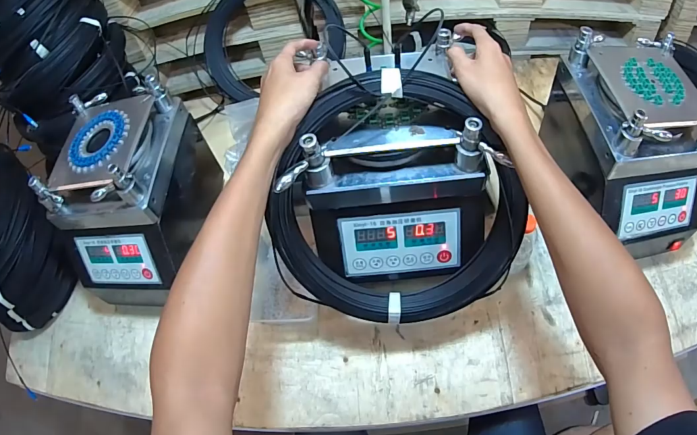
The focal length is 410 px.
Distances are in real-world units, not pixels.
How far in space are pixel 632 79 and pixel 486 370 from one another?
1.544 ft

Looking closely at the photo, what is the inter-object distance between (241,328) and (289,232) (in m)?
0.167

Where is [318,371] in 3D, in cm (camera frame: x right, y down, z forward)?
(-4.7, 23.4, 58.0)

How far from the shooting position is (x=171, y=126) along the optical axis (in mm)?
575

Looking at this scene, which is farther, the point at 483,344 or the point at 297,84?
the point at 483,344

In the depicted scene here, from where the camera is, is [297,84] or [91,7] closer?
[297,84]

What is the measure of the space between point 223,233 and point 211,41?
662 millimetres

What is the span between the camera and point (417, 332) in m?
0.591

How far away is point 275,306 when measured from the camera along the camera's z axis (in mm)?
632

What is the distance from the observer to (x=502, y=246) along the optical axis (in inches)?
18.32

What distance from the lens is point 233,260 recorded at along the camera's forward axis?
33.6 centimetres

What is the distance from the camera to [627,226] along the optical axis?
482 millimetres

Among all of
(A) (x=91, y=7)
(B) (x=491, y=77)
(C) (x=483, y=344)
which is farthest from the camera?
(A) (x=91, y=7)

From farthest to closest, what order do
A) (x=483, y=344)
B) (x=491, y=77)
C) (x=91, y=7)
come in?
(x=91, y=7), (x=483, y=344), (x=491, y=77)

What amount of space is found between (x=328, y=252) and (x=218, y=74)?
0.553m

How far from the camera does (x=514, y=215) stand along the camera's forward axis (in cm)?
44.7

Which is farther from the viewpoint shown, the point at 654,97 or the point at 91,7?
the point at 91,7

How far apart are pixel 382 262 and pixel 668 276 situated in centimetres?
51.8

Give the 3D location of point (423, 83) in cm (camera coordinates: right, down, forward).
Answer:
(8.0, -14.2, 41.0)

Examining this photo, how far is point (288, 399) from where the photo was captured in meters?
0.563

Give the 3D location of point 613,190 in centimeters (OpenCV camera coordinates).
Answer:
(35.8, -2.9, 46.3)

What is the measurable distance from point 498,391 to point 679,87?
0.520 m

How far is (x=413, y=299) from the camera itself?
0.512 metres
